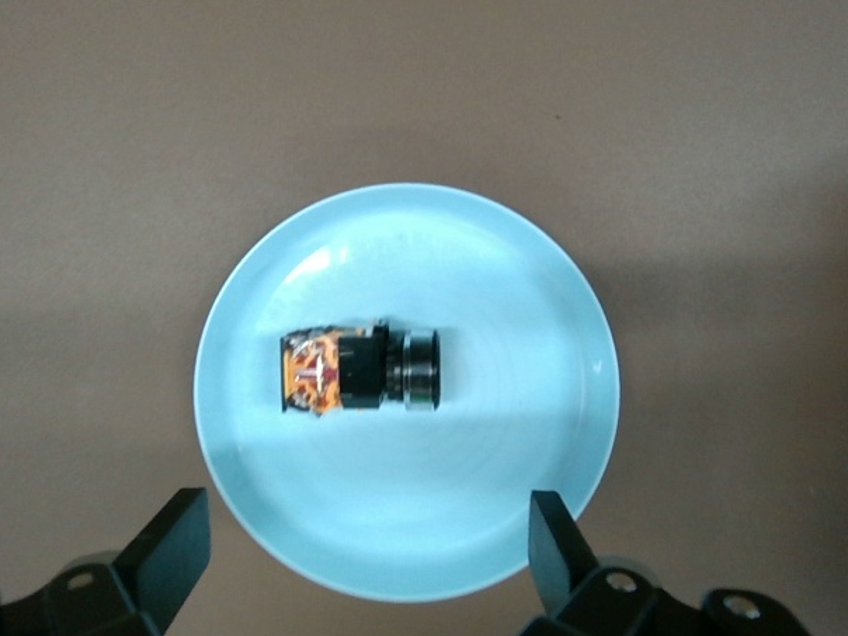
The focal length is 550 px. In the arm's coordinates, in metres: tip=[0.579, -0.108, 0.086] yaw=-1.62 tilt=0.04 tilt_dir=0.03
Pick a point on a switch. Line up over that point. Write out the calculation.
Switch: at (358, 369)
Going straight down, the gripper lands at: (382, 437)
Gap right in the picture ≈ -0.008 m
Gap up in the picture ≈ 0.037 m
Picture right, in the arm's axes = (cos(yaw), sin(yaw)) = (cos(-1.62), sin(-1.62)) = (-0.049, -0.999)
Picture up, in the arm's axes = (-sin(yaw), cos(yaw)) = (0.999, -0.049)
Move = gap right × picture right + gap up × picture up = -0.008 × (-0.049, -0.999) + 0.037 × (0.999, -0.049) = (0.037, 0.006) m
Target = tip + move = (0.579, -0.108) + (0.037, 0.006) = (0.616, -0.102) m
Length of the move = √(0.037² + 0.006²) = 0.037 m
Lined up to begin with (within 0.02 m)? 0.037 ≥ 0.02, so no
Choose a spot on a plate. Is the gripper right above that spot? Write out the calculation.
Plate: at (511, 294)
Going straight down, the gripper lands at: (382, 437)
Gap right in the picture ≈ 0.060 m
Gap up in the picture ≈ 0.067 m
Picture right, in the arm's axes = (cos(yaw), sin(yaw)) = (cos(-1.62), sin(-1.62)) = (-0.049, -0.999)
Picture up, in the arm's axes = (-sin(yaw), cos(yaw)) = (0.999, -0.049)
Move = gap right × picture right + gap up × picture up = 0.060 × (-0.049, -0.999) + 0.067 × (0.999, -0.049) = (0.064, -0.063) m
Target = tip + move = (0.579, -0.108) + (0.064, -0.063) = (0.643, -0.171) m
Length of the move = √(0.064² + (-0.063)²) = 0.090 m
Lined up (within 0.02 m)? 0.090 ≥ 0.02, so no
